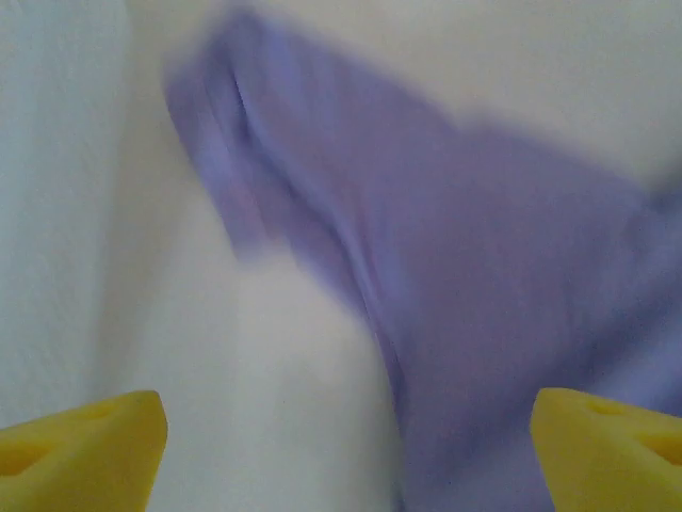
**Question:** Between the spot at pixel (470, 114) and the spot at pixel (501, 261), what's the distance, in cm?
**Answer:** About 8.2 cm.

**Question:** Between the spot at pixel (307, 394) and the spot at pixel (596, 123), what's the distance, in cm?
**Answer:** About 20.8 cm.

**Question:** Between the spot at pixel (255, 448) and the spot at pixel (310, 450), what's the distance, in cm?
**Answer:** About 2.6 cm.

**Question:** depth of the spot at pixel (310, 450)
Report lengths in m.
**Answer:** I'd say 0.197 m.

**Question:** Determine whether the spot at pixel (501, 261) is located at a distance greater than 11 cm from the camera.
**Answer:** yep

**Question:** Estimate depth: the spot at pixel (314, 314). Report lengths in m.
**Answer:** Around 0.210 m.

